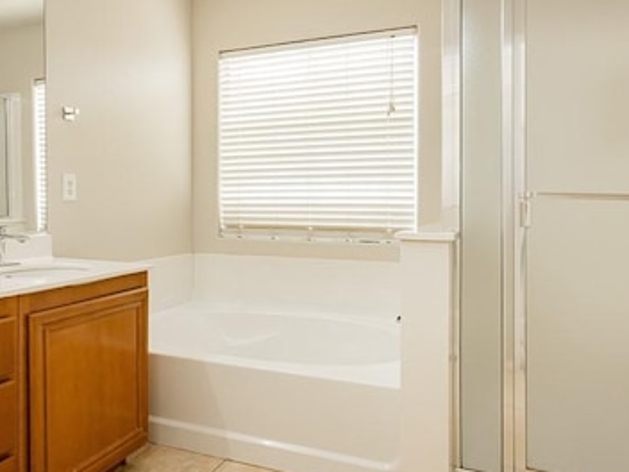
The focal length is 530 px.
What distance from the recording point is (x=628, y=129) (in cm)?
180

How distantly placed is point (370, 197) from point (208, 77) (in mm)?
1338

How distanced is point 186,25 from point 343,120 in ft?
4.03

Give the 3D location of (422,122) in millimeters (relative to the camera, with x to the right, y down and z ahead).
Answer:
(587, -636, 3023)

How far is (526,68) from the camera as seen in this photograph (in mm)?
1881

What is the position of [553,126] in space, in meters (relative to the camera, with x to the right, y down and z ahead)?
(0.79, -0.37, 1.87)

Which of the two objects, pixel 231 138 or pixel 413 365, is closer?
pixel 413 365

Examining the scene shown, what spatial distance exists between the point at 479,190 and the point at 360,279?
4.29 feet

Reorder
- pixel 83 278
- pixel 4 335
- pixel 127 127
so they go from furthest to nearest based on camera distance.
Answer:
pixel 127 127
pixel 83 278
pixel 4 335

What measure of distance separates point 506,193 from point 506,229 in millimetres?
124

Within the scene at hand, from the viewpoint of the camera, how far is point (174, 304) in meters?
3.27

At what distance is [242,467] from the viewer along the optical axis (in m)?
2.26

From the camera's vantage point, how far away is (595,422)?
1904mm

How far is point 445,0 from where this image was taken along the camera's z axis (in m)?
1.93

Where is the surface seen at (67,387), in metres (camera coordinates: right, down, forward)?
(-0.83, 0.50, 1.72)

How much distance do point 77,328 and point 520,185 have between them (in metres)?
1.59

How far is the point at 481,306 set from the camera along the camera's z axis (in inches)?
78.4

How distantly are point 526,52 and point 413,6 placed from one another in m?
1.29

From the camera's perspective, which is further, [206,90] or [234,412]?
[206,90]

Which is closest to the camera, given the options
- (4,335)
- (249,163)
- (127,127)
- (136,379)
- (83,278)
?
(4,335)

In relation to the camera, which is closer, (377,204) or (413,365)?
(413,365)

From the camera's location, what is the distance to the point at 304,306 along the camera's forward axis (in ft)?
10.7

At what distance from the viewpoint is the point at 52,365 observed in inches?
65.3
